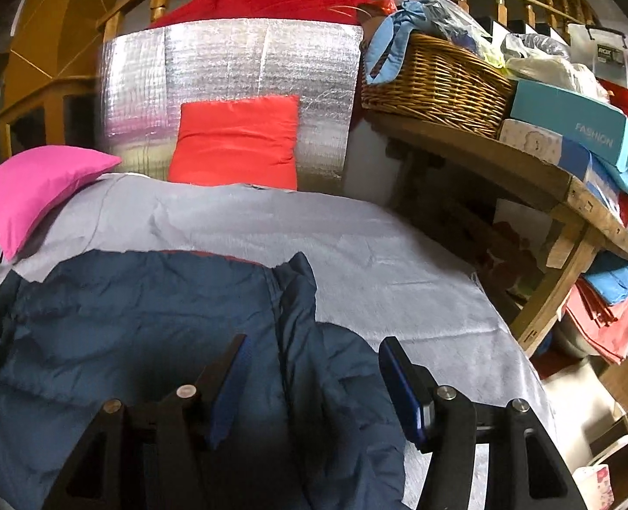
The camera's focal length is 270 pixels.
How far apart, point to point, are the spot at pixel [397, 65] and the spot at pixel [226, 80]? (in m)
Answer: distance from the spot at pixel [397, 65] to the spot at pixel [226, 80] is roughly 0.606 m
How far apart, point to point, are the spot at pixel [110, 203] and the spot at pixel [465, 402]? (in m)
Answer: distance from the spot at pixel [110, 203] to the spot at pixel [465, 402] is roughly 0.657 m
How far apart, point to point, are the spot at pixel [293, 328] and the spot at pixel [268, 187]? (in m)
Answer: distance from the spot at pixel [293, 328] to the spot at pixel [268, 187] is roughly 0.547 m
depth from camera for the spot at pixel [293, 328]
(in m)
Answer: Looking through the camera, the spot at pixel [293, 328] is about 0.206 m away.
In this picture, how far from the camera is the spot at pixel [425, 261]? (in m)
Answer: The estimated depth of the spot at pixel [425, 261] from the camera is 0.466 m.
For the spot at pixel [397, 65] and the spot at pixel [226, 80], whose distance to the camera is larger?
Answer: As for the spot at pixel [397, 65] and the spot at pixel [226, 80], the farther away is the spot at pixel [226, 80].
Give the depth of the spot at pixel [268, 187] relative to the camera. (in m)
Answer: The spot at pixel [268, 187] has a depth from the camera of 0.688 m.
i need the depth for the spot at pixel [110, 203]
(in m)
Answer: The spot at pixel [110, 203] lies at roughly 0.460 m from the camera.
